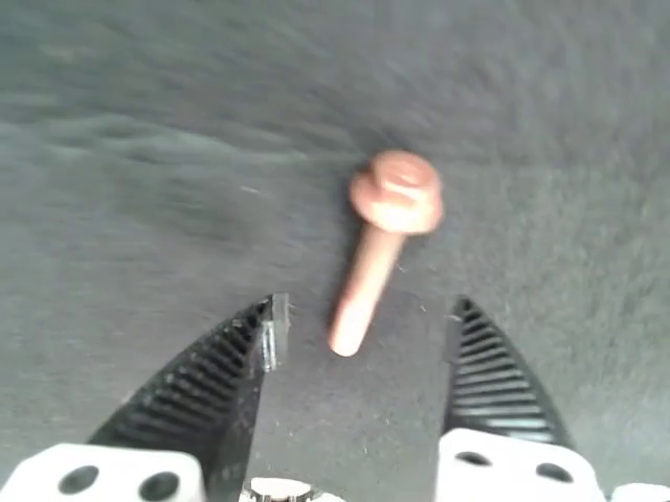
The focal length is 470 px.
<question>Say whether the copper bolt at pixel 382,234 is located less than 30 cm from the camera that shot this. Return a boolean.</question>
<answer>True</answer>
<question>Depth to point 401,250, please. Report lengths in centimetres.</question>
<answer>Roughly 13.4 cm.</answer>
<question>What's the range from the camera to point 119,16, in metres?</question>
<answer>Roughly 0.093 m.</answer>
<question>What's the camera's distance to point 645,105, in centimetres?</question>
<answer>Roughly 10.3 cm.</answer>
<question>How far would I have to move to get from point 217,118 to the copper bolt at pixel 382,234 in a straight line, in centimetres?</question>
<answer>Roughly 4.9 cm.</answer>
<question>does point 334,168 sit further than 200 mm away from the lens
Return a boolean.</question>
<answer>False</answer>
